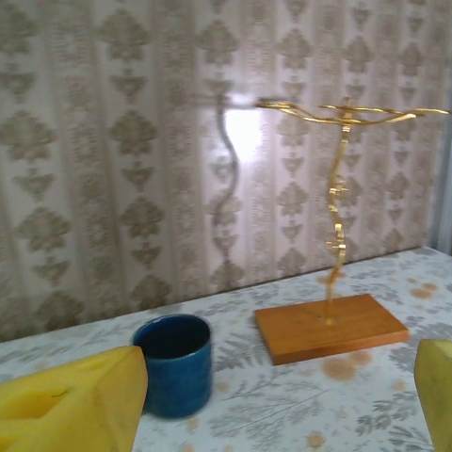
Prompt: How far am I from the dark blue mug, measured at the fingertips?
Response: 39.4 centimeters.

